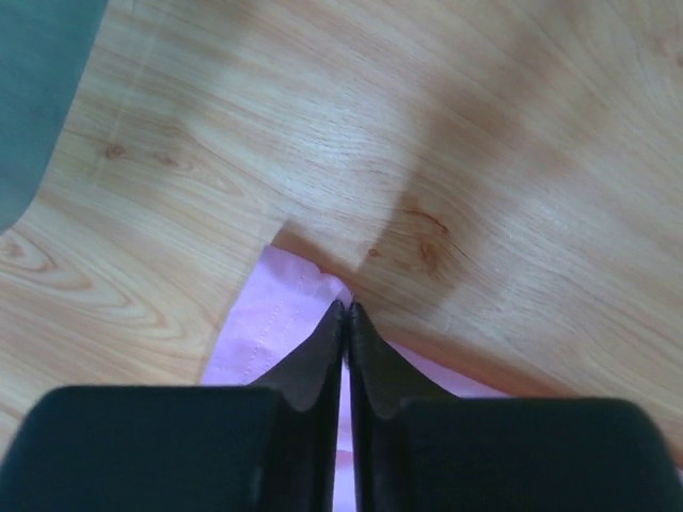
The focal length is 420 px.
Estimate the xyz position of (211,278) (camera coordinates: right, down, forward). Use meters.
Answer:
(-0.053, 0.008, 0.160)

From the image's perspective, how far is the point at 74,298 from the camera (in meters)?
0.183

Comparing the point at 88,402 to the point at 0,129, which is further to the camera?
the point at 0,129

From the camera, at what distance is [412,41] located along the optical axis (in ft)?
0.358

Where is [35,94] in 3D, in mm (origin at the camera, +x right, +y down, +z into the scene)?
(-102, -54, 134)

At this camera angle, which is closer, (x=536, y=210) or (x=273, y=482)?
(x=273, y=482)

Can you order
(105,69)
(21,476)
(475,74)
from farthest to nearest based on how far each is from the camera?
(105,69) → (475,74) → (21,476)

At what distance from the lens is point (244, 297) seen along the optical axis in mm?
158

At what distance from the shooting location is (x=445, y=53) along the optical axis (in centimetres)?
10.9

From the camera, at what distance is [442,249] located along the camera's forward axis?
0.435 ft

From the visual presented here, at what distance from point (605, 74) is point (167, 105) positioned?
0.415 ft

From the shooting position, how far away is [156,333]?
0.593 ft

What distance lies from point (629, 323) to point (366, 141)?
0.099 m

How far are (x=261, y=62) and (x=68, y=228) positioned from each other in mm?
109

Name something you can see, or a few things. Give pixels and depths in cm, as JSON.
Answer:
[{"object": "pink cloth", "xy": [272, 321], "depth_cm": 15.9}]

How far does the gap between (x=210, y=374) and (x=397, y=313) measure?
0.090 meters

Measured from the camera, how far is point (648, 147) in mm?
107

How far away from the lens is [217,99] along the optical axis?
12.9cm
